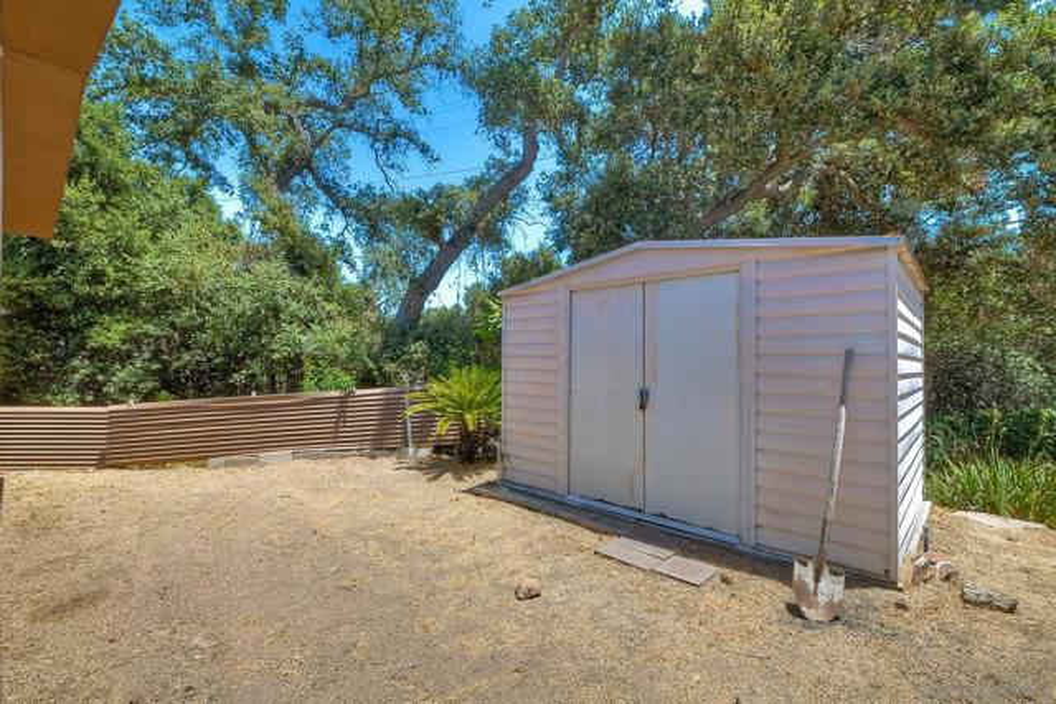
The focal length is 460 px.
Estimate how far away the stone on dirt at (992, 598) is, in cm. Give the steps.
Endpoints: (959, 590), (1017, 607)
True span ≈ 32.9 cm
Span in the image = √((1017 − 959)² + (607 − 590)²) = 60 px
Depth = focal length × true span ÷ span in the image = 460 × 32.9 ÷ 60 = 252.2 cm
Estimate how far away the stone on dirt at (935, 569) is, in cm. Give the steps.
Endpoints: (912, 570), (958, 570)
True span ≈ 28.6 cm
Span in the image = 958 − 912 = 46 px
Depth = focal length × true span ÷ span in the image = 460 × 28.6 ÷ 46 = 286.0 cm
